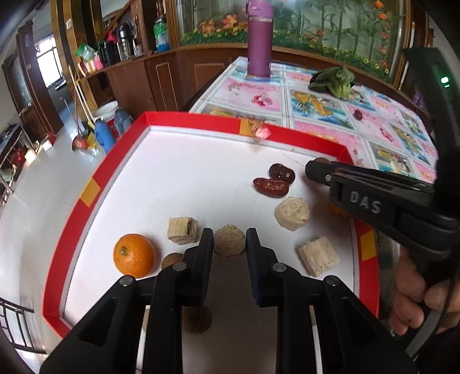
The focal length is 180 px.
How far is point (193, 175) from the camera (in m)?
0.172
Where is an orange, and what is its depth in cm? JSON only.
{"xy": [133, 251], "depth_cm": 9.8}
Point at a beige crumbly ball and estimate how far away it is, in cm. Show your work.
Position in the image: (229, 238)
Endpoints: (229, 225), (229, 257)
Size in pixels = 257 - 225 = 32 px
Real size ≈ 2.1 cm
Distance from the camera = focal length · real size / size in pixels = 180 · 2.1 / 32 = 11.8 cm
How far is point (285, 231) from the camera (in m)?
0.140
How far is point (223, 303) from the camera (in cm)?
10.5
